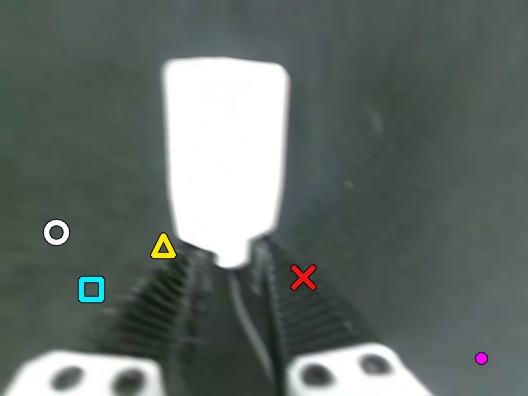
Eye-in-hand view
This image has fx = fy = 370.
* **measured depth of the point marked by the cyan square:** 13 cm
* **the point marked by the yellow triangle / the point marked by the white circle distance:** 3 cm
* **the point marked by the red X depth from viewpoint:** 10 cm
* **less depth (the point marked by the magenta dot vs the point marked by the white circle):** the point marked by the white circle
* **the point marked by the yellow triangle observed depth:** 13 cm
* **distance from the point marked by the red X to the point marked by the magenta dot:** 18 cm
